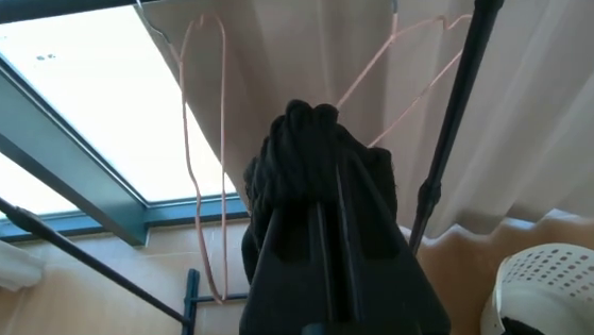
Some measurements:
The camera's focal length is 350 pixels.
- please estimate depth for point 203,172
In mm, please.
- About 1369 mm from the camera.
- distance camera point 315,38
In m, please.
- Looks like 0.543 m.
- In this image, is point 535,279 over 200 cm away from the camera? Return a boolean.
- false
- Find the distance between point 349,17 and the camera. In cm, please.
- Looks like 50.9 cm.
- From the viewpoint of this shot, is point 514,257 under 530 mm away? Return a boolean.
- false
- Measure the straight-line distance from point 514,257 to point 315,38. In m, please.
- I'd say 0.929 m.
